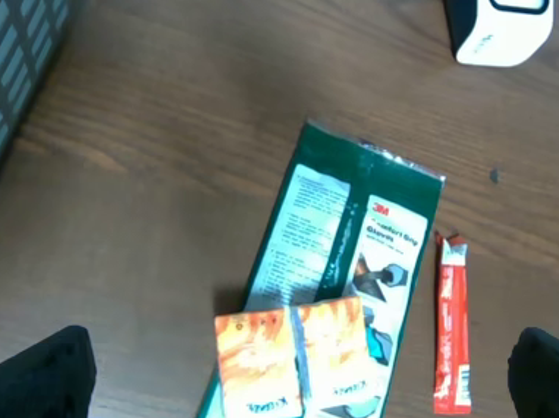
(1) What is the red packet's position relative to the fingertips, in the tool frame (centimetres)? A rough figure will do.
Solution: right 13, down 23, forward 22
